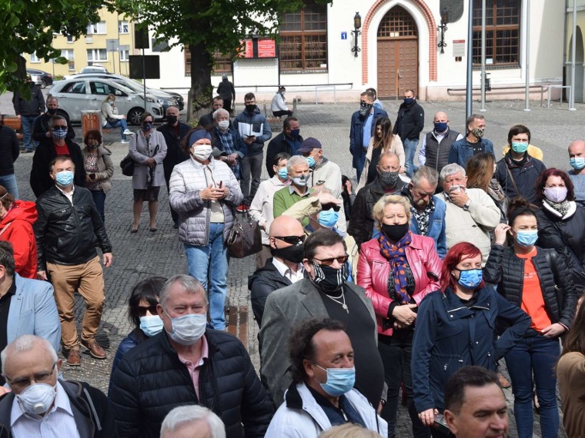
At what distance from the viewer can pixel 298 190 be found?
874cm

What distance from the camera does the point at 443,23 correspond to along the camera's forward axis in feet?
135

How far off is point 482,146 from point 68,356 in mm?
5764

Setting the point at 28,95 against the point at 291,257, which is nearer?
the point at 291,257

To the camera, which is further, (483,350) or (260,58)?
(260,58)

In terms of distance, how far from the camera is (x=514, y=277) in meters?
6.77

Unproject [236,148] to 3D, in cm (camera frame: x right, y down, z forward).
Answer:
(-90, -114, 1516)

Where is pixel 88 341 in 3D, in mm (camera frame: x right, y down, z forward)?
(-1944, 1172, 8966)

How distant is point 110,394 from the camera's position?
15.8ft

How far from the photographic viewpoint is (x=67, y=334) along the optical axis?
29.0 ft

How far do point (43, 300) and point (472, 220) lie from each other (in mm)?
3808

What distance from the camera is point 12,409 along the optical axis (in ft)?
14.9

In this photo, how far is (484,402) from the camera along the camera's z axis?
422 cm

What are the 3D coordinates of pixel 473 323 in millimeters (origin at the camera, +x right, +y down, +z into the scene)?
(1143, 658, 5945)

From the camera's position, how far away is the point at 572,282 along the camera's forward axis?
270 inches

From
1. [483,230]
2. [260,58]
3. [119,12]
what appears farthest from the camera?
[260,58]

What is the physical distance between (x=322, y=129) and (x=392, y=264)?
23.4 meters

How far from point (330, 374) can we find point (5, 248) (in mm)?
2835

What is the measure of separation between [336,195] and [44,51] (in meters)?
3.22

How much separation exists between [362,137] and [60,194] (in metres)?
8.01

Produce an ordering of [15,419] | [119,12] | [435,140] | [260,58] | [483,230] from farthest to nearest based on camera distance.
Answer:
[260,58] → [119,12] → [435,140] → [483,230] → [15,419]

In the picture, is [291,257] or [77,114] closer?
[291,257]

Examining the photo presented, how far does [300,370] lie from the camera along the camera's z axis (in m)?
4.53
